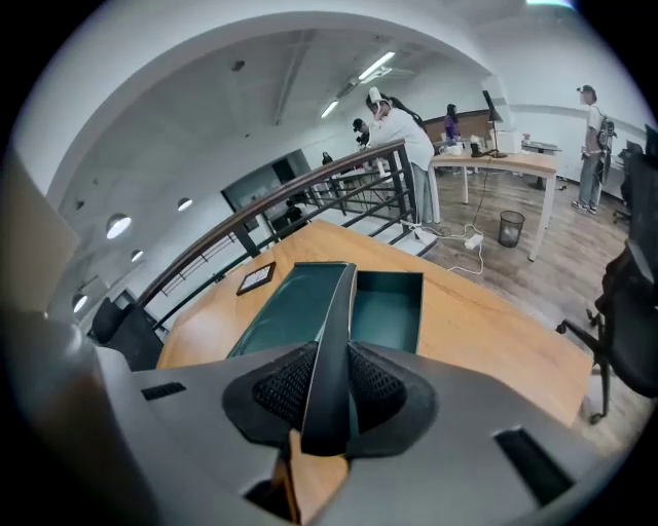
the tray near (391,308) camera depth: 0.261 metres
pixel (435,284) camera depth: 0.268 metres
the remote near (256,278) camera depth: 0.564 metres
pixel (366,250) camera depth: 0.443 metres
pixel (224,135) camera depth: 3.726 metres
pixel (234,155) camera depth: 4.381 metres
